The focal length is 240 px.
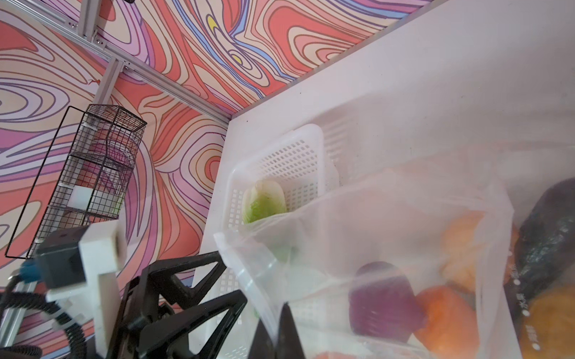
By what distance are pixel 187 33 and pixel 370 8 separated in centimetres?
44.4

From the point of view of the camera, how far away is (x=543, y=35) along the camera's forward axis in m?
0.307

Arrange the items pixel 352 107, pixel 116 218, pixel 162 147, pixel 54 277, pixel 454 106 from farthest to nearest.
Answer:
pixel 162 147
pixel 116 218
pixel 352 107
pixel 454 106
pixel 54 277

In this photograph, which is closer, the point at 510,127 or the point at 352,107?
the point at 510,127

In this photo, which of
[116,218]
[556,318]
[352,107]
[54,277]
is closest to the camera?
[54,277]

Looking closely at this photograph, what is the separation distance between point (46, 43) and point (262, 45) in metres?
0.558

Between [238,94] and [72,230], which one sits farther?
[238,94]

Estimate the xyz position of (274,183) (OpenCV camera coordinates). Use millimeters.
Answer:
(-30, 9, 508)

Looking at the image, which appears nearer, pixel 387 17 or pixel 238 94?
pixel 387 17

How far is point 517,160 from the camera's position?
28.5cm

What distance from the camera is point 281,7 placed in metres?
0.513

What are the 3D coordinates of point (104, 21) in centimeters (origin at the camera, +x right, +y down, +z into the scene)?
(-48.3, -39.0, 61.4)

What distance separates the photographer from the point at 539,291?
0.636 feet

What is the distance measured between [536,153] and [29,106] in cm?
95.7

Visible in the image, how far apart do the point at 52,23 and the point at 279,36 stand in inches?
22.97

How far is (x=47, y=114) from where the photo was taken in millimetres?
580

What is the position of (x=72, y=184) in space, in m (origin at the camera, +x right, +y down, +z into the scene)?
(-0.541, 0.011, 0.579)

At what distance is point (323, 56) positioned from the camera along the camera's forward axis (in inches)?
23.83

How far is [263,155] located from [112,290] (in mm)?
338

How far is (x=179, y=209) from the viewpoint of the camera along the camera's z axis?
784 mm

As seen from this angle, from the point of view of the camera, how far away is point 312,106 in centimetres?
57.8

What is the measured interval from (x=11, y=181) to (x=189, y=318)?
2.182 feet

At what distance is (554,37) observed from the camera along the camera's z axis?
0.298 metres
